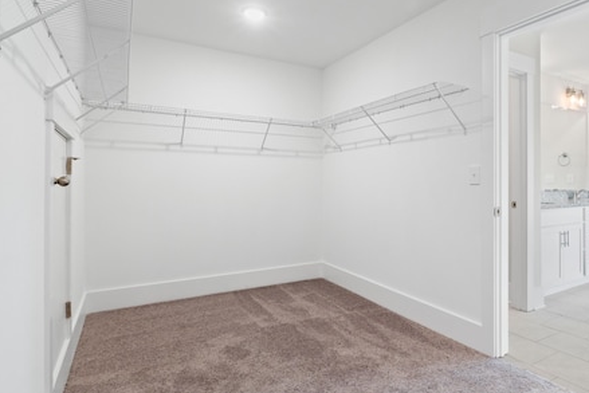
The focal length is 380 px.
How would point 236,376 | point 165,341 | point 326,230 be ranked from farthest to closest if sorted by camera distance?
1. point 326,230
2. point 165,341
3. point 236,376

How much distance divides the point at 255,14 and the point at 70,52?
4.16 feet

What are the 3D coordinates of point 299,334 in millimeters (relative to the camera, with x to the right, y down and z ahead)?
(54, 962, 2699)

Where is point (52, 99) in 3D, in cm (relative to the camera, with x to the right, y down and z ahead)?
(-104, -43, 182)

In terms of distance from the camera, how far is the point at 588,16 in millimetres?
2683

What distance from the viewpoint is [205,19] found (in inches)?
120

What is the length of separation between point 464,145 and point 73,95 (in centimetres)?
255

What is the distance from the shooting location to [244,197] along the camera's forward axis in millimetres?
3852

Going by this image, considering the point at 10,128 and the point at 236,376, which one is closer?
the point at 10,128

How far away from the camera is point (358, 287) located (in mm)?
3534

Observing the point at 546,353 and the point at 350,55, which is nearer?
the point at 546,353

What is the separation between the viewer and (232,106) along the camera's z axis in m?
3.77

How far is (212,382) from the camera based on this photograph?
213 cm

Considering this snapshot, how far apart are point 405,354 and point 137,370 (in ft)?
5.12

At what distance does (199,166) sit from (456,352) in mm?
2657

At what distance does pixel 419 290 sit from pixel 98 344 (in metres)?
2.23

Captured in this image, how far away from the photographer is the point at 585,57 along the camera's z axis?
3.58m

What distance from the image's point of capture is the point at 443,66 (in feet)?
8.38

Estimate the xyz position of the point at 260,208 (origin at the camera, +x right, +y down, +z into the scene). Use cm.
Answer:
(-31, 12, 392)

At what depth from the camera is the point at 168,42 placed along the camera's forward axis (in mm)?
3541

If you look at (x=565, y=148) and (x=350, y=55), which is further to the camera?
(x=565, y=148)

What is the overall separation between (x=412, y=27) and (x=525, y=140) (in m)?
1.34

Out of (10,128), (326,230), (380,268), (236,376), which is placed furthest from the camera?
(326,230)
